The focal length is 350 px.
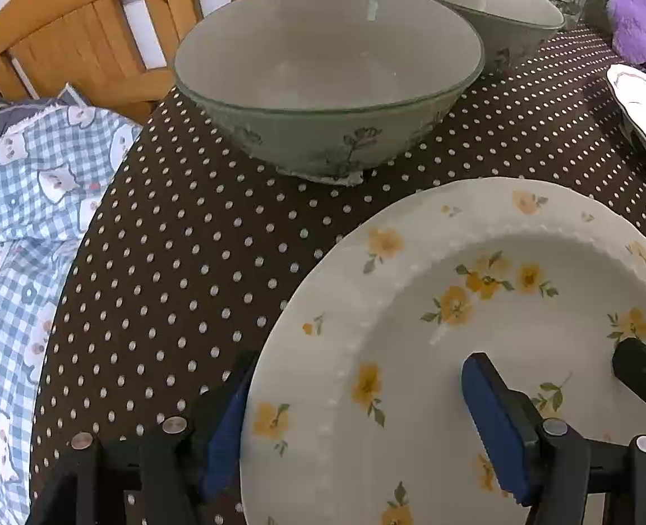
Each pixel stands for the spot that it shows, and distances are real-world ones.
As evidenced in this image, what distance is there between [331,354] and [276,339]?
17 millimetres

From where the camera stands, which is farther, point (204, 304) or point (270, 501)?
point (204, 304)

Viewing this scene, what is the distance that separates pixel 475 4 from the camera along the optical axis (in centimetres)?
18.9

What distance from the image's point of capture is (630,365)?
0.302 feet

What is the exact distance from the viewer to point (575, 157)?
0.559ft

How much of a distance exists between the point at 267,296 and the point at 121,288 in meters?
0.076

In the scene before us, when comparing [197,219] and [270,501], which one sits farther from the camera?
[197,219]

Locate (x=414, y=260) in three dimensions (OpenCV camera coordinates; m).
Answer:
(0.029, -0.001, 0.108)

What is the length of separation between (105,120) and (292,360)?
0.692 meters

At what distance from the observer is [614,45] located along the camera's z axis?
0.819 ft

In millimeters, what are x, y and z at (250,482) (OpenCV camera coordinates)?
(-22, 61, 81)

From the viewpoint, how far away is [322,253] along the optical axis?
0.491 ft

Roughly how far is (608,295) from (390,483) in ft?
0.371

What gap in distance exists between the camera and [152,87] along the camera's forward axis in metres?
0.571

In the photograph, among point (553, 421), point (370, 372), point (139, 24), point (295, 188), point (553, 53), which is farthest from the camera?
point (139, 24)

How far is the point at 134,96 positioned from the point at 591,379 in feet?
2.664

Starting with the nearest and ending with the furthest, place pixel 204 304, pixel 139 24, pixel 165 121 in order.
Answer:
1. pixel 204 304
2. pixel 165 121
3. pixel 139 24

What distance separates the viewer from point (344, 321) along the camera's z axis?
0.334 ft

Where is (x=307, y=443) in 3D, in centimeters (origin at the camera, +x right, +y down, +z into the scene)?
(-0.5, 5.0, 8.6)

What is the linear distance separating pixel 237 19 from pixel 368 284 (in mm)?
139

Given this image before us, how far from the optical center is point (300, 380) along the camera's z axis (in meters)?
0.094

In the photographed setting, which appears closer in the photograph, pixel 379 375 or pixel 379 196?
pixel 379 375

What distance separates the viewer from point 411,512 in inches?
3.56
